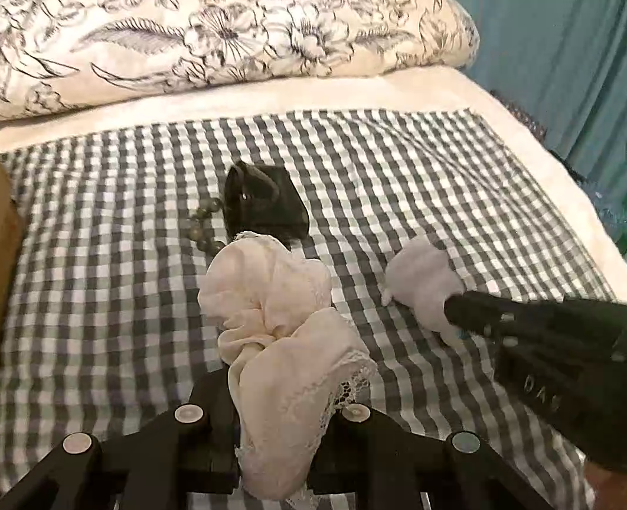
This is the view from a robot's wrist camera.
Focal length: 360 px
[request] How much distance separates the camera from the checked bedspread @ (93, 321)?
1) 20.8 cm
2) 10.1 cm
3) 14.5 cm
4) 7.0 cm
[reply] 1)
[request] What's the camera depth reading for the floral duvet @ (188, 25)?
1) 72.5 cm
2) 16.7 cm
3) 150.9 cm
4) 34.8 cm
[reply] 4)
[request] Looking at this photo, what's the depth of the surface at (260, 413)?
1) 13.6 cm
2) 3.9 cm
3) 7.3 cm
4) 25.3 cm
[reply] 3)
